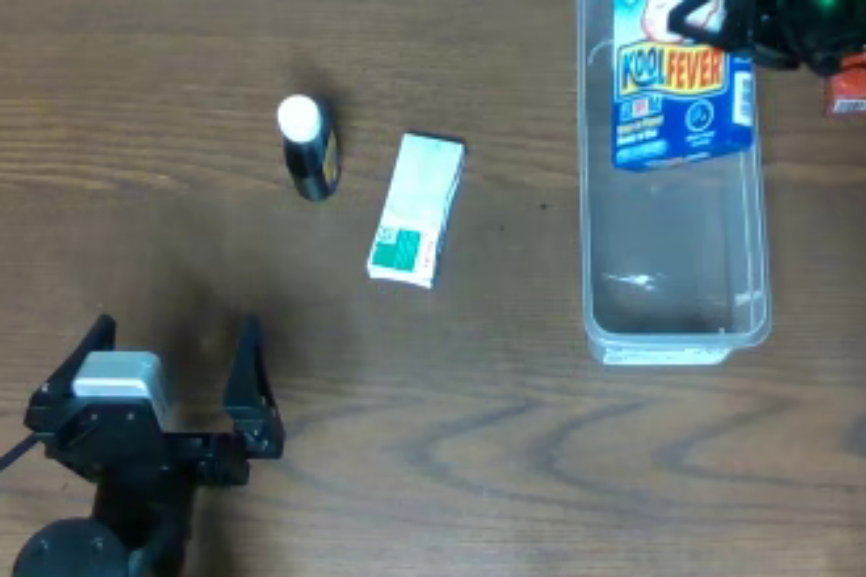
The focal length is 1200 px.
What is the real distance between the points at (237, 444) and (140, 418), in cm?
6.5
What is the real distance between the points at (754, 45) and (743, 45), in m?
0.007
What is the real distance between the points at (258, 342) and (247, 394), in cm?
5.8
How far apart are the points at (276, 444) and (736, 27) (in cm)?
38.4
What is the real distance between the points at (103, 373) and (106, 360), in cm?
0.8
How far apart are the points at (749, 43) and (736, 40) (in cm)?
0.9
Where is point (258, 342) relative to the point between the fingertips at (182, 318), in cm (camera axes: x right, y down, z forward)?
5.0, 1.4, -0.9
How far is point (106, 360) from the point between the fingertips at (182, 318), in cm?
5.5
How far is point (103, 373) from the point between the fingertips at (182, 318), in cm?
6.1
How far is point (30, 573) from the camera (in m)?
0.594
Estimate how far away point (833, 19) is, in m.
0.728
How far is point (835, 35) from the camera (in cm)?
73.5
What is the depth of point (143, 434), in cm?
69.9
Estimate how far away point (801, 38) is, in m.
0.752
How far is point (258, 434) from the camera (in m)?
0.710
